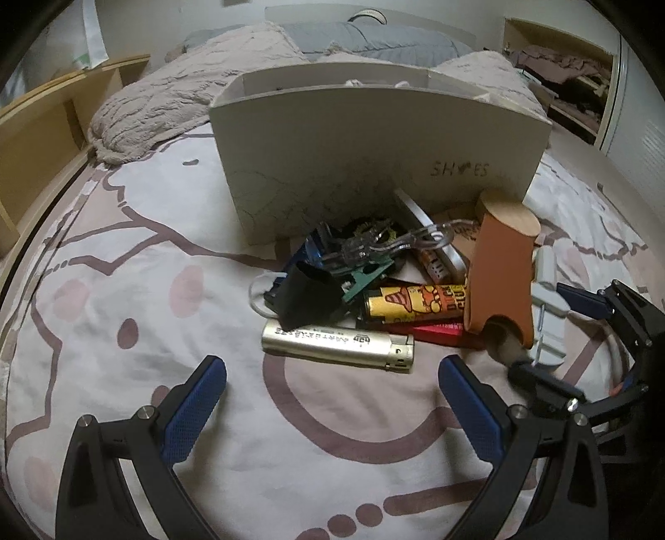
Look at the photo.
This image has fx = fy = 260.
Q1. Give the depth of the spot at (374, 482) relative to the camera. Answer in centimeters.
A1. 8.8 centimeters

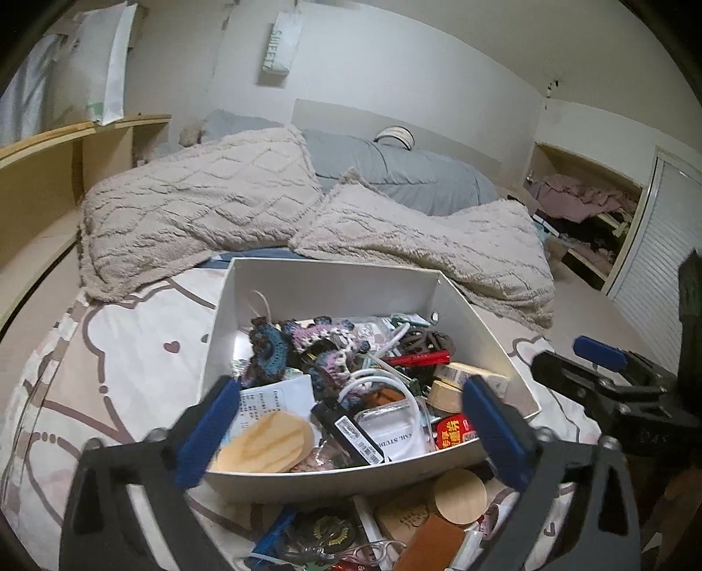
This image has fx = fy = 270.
Q2. Give the depth of the spot at (491, 111) relative to the camera. Answer in centimeters.
A2. 103.2 centimeters

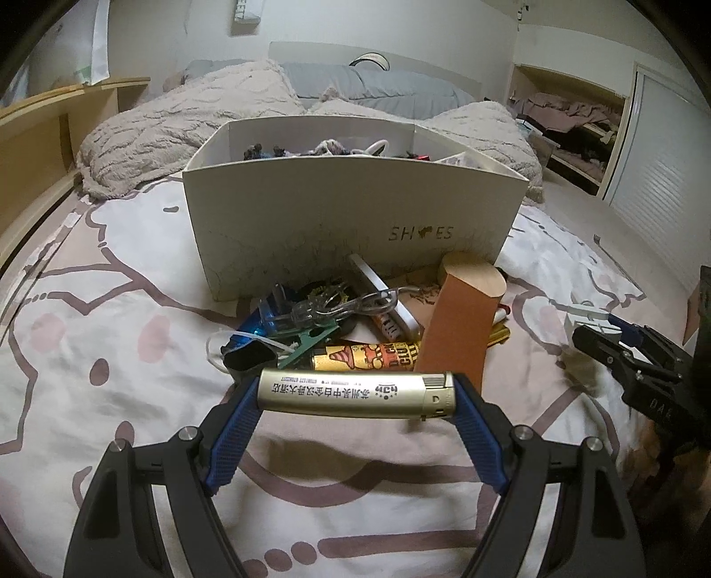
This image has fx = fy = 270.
Q3. Give the depth of the spot at (367, 353) relative to the camera. Answer in centimeters.
A3. 16.3 centimeters

